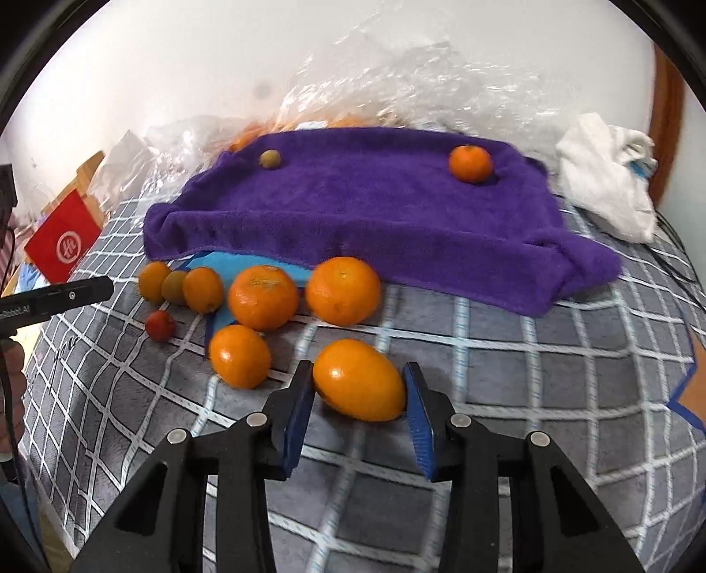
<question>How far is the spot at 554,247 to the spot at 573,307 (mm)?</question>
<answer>approx 49 mm</answer>
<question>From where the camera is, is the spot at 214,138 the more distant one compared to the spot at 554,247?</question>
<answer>yes</answer>
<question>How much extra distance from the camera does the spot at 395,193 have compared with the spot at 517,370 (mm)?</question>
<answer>Something like 109 mm.</answer>
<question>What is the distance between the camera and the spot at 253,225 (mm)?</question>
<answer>About 177 mm from the camera.</answer>
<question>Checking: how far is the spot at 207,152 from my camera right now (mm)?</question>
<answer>It's roughly 320 mm from the lens.</answer>
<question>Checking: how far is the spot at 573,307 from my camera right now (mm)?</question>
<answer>It's roughly 141 mm from the lens.</answer>
